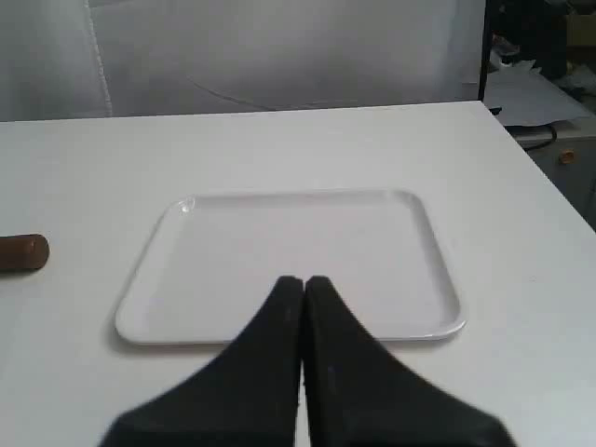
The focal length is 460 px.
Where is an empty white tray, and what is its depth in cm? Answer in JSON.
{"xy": [291, 264], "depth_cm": 40.3}
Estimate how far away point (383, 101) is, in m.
0.818
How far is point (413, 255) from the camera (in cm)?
40.6
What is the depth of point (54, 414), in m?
0.296
